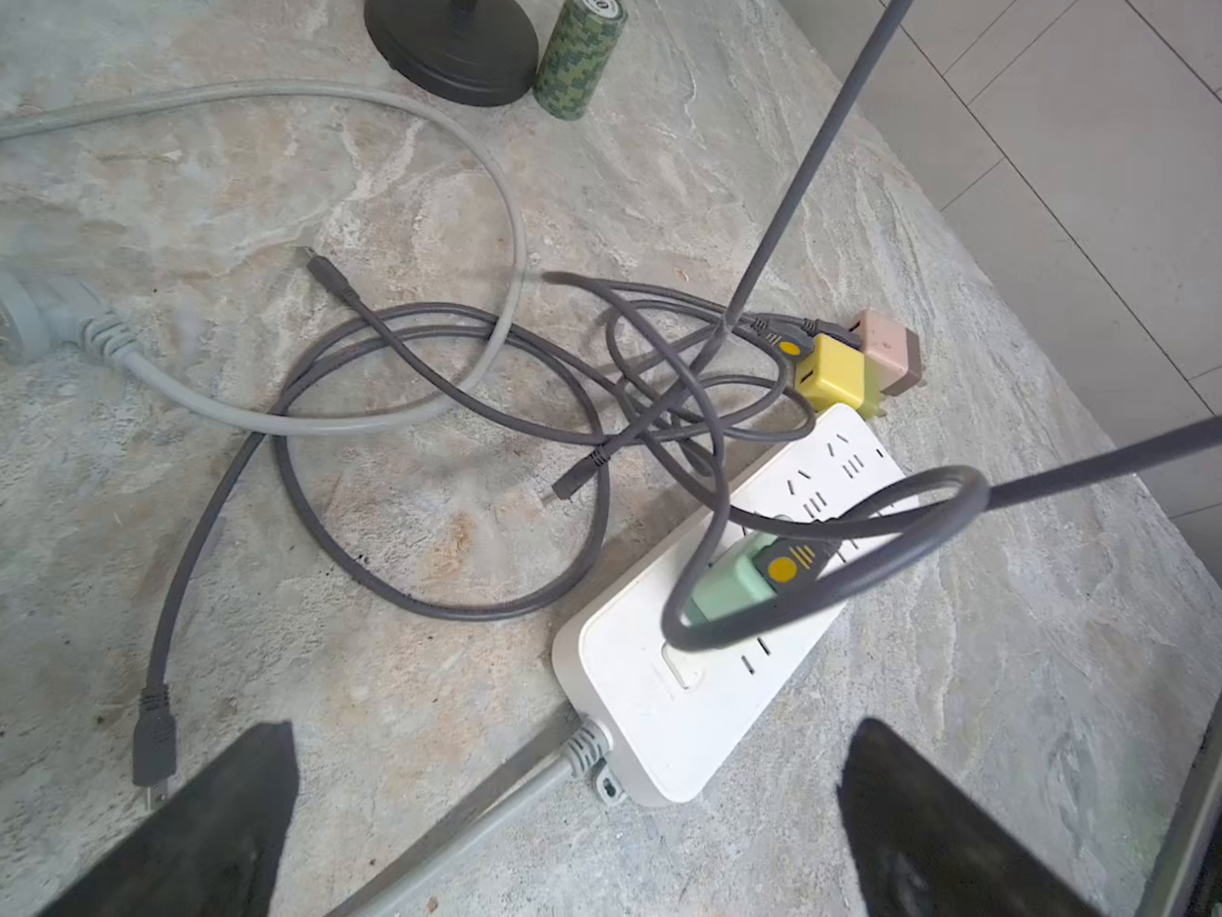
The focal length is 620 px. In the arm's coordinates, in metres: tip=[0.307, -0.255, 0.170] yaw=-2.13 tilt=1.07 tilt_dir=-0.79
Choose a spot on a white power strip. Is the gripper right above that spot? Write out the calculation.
White power strip: pixel (676, 706)
Going straight down, the gripper lands at: (398, 776)
Error right in the image ~ 0.097 m
Error up in the image ~ 0.022 m
Image right, in the arm's axes = (cos(yaw), sin(yaw)) = (cos(-2.13), sin(-2.13)) = (-0.531, -0.848)
Image up, in the arm's axes = (-sin(yaw), cos(yaw)) = (0.848, -0.531)
Move = error right * image right + error up * image up = 0.097 * (-0.531, -0.848) + 0.022 * (0.848, -0.531) = (-0.033, -0.094) m
New position = tip + move = (0.307, -0.255) + (-0.033, -0.094) = (0.274, -0.349) m
Length of the move = sqrt((-0.033)**2 + (-0.094)**2) = 0.100 m
Lined up (within 0.02 m)? 0.100 >= 0.02, so no
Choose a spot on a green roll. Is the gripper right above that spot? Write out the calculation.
Green roll: pixel (590, 22)
Going straight down, the gripper lands at: (398, 776)
Error right in the image ~ 0.047 m
Error up in the image ~ 0.357 m
Image right, in the arm's axes = (cos(yaw), sin(yaw)) = (cos(-2.13), sin(-2.13)) = (-0.531, -0.848)
Image up, in the arm's axes = (-sin(yaw), cos(yaw)) = (0.848, -0.531)
Move = error right * image right + error up * image up = 0.047 * (-0.531, -0.848) + 0.357 * (0.848, -0.531) = (0.278, -0.229) m
New position = tip + move = (0.307, -0.255) + (0.278, -0.229) = (0.585, -0.484) m
Length of the move = sqrt(0.278**2 + (-0.229)**2) = 0.360 m
Lined up (within 0.02 m)? 0.360 >= 0.02, so no
